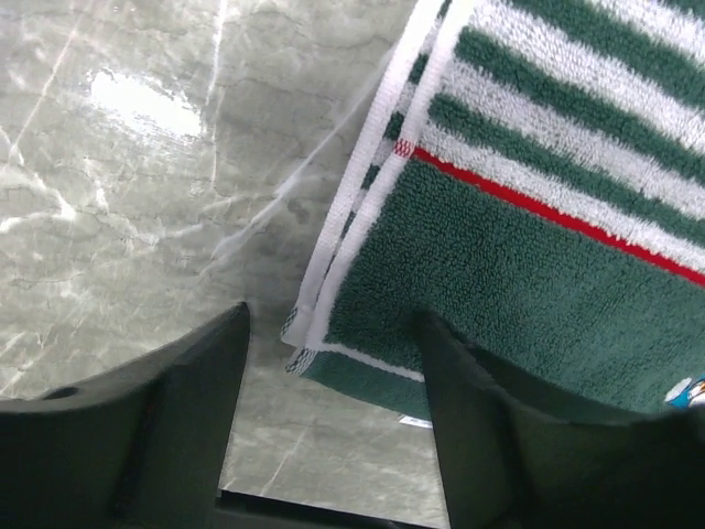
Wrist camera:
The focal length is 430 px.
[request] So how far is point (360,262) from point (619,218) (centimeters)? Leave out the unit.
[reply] 8.5
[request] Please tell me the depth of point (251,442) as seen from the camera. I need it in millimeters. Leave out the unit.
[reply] 187
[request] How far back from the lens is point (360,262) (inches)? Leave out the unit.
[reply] 5.6
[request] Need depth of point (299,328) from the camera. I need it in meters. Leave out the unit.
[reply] 0.154
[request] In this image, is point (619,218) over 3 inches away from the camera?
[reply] Yes
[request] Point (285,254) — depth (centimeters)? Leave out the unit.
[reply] 14.4
